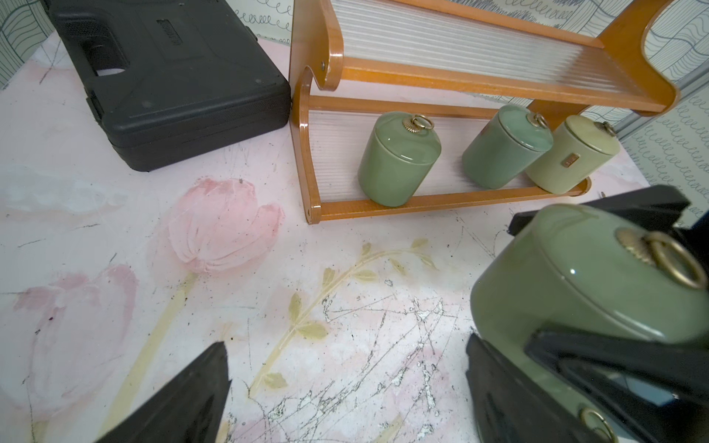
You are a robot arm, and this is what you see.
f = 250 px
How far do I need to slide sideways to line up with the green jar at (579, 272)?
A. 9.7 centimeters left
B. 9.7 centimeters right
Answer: B
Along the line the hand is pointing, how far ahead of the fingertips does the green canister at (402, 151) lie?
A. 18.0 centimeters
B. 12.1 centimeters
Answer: A
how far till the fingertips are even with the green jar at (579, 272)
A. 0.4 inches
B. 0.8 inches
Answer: B
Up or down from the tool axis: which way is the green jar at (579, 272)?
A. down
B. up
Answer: B
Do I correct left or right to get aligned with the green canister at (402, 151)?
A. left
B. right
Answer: B
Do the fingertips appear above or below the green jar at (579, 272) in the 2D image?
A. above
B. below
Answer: B
